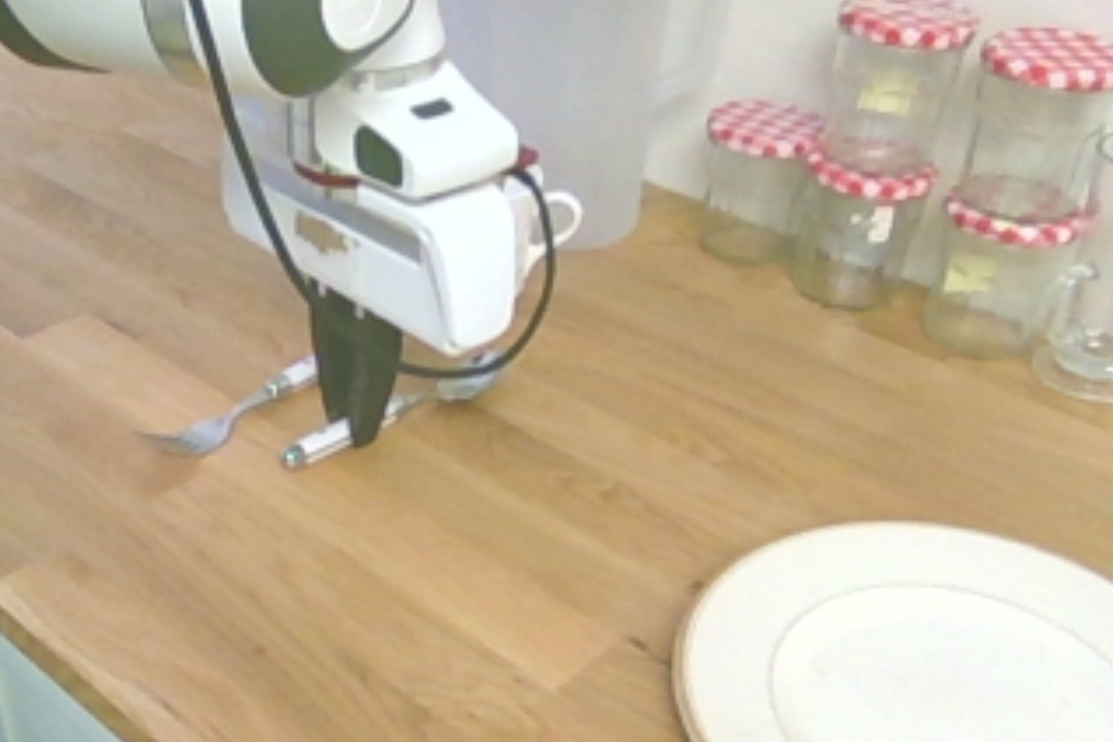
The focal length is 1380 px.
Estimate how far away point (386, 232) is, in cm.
66.4
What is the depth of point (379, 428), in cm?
77.3
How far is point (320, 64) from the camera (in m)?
0.535
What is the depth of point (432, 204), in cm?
62.3
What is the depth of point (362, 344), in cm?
72.7
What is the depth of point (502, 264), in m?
0.646
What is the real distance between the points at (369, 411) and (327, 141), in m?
0.167
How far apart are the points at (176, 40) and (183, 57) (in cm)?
0.8
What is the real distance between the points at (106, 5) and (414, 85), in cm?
15.2
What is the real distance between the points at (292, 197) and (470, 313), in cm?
13.1
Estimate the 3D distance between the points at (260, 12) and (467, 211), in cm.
15.0
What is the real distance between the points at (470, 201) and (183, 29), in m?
0.159
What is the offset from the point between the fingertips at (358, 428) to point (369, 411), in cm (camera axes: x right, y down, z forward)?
0.7, -0.7, -2.8
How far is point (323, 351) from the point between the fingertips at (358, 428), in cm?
5.1
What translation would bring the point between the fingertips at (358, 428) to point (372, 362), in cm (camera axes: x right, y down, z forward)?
0.9, -3.1, -5.4
